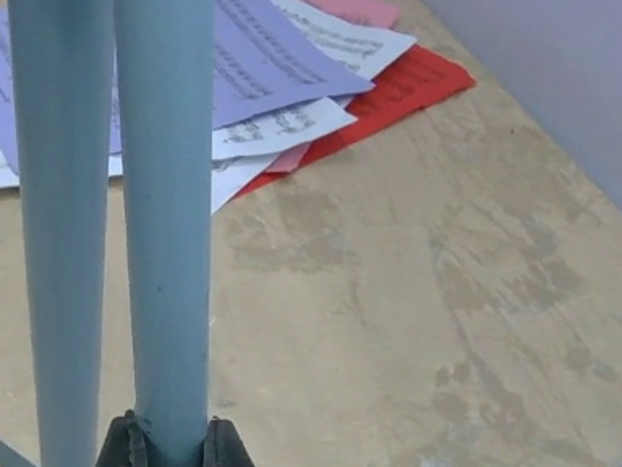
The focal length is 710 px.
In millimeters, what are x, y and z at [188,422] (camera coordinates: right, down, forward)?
(-22, 33, 122)

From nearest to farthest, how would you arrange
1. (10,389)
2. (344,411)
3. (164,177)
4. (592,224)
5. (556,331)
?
(164,177) < (10,389) < (344,411) < (556,331) < (592,224)

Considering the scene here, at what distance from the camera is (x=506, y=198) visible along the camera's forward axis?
0.54 m

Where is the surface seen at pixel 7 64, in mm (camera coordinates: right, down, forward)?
(-233, -131, 515)

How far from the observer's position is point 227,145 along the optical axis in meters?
0.50

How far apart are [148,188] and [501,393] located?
33.9 centimetres

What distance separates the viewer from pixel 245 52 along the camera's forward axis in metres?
0.60

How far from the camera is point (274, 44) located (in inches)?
24.27

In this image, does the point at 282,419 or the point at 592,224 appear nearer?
the point at 282,419

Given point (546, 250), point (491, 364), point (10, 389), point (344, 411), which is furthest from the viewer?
point (546, 250)

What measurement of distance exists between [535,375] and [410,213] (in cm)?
13.7

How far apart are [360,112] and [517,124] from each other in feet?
0.44

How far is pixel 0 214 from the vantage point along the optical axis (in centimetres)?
41.5

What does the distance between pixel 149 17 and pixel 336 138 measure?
453mm

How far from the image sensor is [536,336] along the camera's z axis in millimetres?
442

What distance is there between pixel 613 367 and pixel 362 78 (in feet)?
0.94

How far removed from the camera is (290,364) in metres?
0.39

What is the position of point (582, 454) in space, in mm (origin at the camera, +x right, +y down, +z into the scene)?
(138, 115, 387)

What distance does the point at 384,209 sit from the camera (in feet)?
1.63

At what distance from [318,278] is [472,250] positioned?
0.369ft

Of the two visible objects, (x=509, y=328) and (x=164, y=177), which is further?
(x=509, y=328)

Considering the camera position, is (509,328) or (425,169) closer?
(509,328)

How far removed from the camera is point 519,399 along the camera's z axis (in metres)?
0.40
